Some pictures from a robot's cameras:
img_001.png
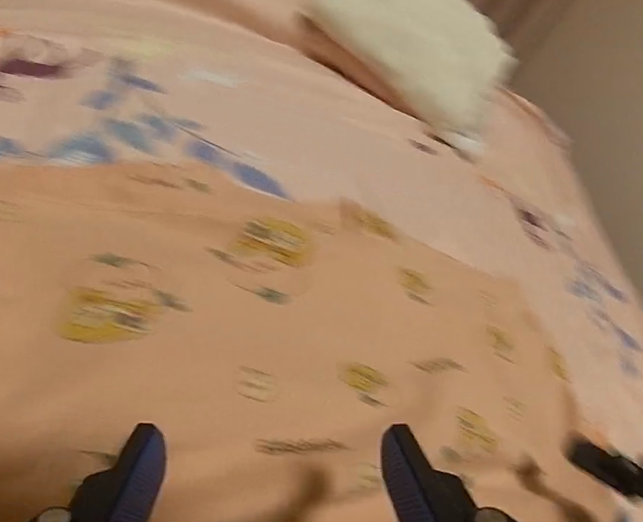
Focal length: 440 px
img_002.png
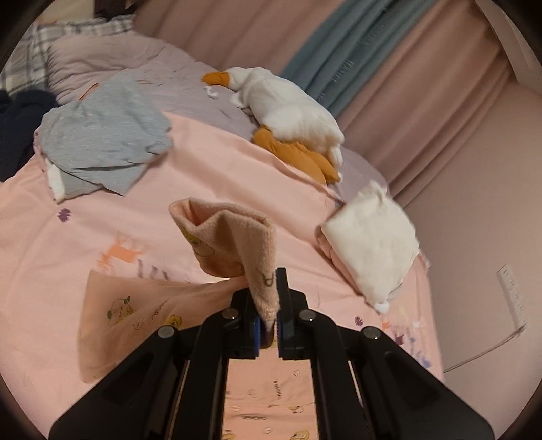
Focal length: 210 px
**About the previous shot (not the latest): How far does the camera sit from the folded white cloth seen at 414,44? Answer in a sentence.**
The folded white cloth seen at 414,44 is at a depth of 20.2 in.

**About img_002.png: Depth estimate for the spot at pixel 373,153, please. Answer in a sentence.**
The estimated depth of the spot at pixel 373,153 from the camera is 44.1 in.

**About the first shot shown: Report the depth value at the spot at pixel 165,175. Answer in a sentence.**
Relative to the camera, the spot at pixel 165,175 sits at a depth of 9.3 in.

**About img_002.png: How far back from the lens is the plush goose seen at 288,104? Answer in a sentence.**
The plush goose seen at 288,104 appears at a camera distance of 21.3 in.

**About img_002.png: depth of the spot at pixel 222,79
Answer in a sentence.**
The spot at pixel 222,79 has a depth from the camera of 27.3 in.

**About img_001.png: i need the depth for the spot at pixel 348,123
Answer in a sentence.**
Looking through the camera, the spot at pixel 348,123 is about 16.8 in away.

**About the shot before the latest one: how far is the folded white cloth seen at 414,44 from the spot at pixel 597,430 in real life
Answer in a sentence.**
The direct distance between the spot at pixel 597,430 and the folded white cloth seen at 414,44 works out to 18.8 in.

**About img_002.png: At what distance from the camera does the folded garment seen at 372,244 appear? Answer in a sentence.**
The range from the camera to the folded garment seen at 372,244 is 16.4 in.

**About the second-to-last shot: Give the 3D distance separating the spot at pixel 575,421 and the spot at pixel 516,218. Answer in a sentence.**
The direct distance between the spot at pixel 575,421 and the spot at pixel 516,218 works out to 11.5 in.

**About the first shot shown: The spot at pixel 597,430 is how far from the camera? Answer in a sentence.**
The photo places the spot at pixel 597,430 at a depth of 12.0 in.

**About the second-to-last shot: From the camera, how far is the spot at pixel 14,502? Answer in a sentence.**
The spot at pixel 14,502 is at a depth of 3.8 in.

